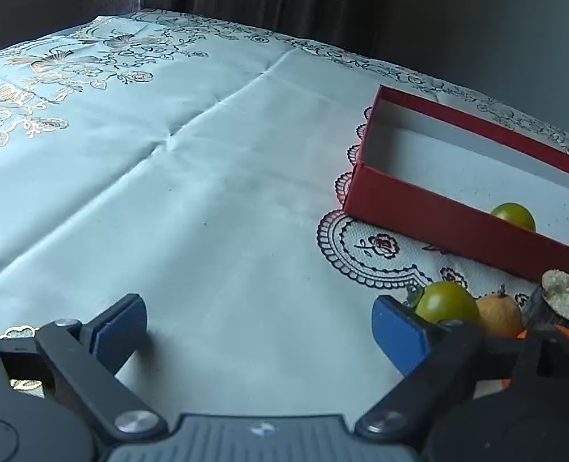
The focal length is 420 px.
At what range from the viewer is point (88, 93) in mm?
318

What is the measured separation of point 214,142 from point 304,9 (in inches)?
31.47

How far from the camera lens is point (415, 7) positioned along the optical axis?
3.726ft

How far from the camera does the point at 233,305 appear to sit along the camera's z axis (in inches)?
7.11

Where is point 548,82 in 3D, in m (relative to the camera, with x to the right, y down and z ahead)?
(0.757, -0.402, 0.979)

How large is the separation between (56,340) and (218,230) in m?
0.135

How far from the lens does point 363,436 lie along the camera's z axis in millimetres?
62

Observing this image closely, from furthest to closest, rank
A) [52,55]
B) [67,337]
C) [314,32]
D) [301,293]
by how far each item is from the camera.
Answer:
[314,32]
[52,55]
[301,293]
[67,337]

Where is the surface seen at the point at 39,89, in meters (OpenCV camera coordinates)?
(-0.212, -0.120, 0.307)

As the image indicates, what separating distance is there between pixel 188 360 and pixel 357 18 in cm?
129.6

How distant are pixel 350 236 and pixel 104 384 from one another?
0.184 meters

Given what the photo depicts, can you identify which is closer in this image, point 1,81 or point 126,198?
point 126,198

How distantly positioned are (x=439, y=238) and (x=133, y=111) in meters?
0.241

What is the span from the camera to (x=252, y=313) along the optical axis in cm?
18.0

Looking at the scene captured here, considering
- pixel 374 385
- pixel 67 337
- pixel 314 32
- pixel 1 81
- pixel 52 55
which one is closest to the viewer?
pixel 67 337

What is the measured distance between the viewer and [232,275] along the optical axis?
195 millimetres

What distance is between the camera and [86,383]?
72 mm

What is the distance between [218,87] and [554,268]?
320 mm

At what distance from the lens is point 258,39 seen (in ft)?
1.777

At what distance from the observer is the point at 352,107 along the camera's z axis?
40.3 centimetres

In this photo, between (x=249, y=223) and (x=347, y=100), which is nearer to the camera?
(x=249, y=223)

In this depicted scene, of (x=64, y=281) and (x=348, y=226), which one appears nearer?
(x=64, y=281)

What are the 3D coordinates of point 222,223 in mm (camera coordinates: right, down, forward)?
(-33, -4, 224)
